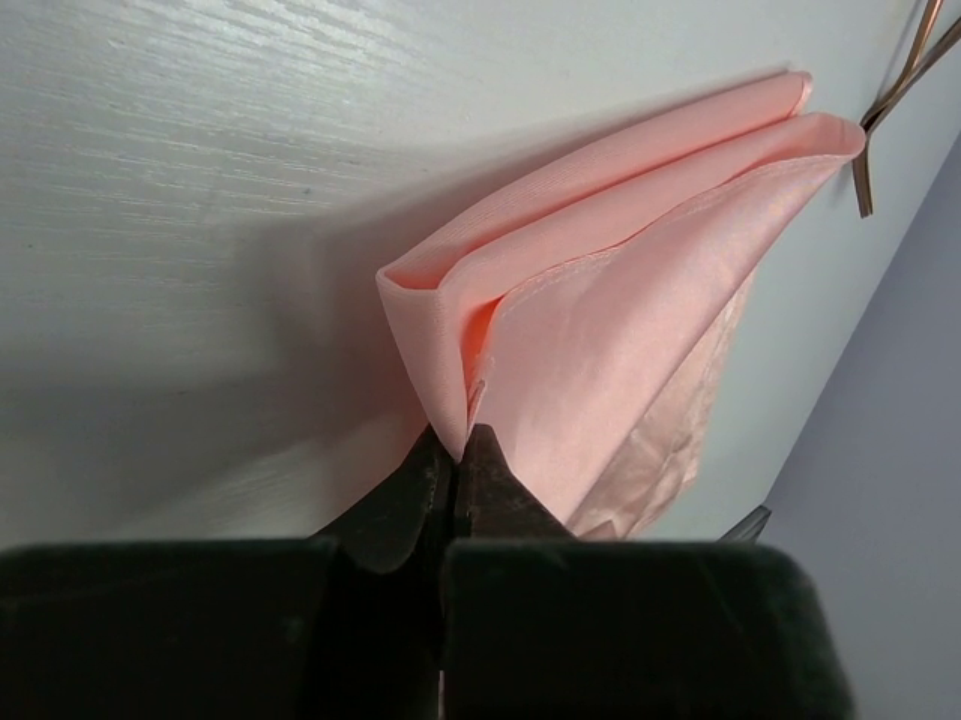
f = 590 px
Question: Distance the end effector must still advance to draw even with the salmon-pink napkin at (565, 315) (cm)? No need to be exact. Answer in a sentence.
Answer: Only counting the approach direction, the salmon-pink napkin at (565, 315) is forward of the fingertip plane by 5 cm.

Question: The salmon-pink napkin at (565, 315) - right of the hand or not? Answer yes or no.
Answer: yes

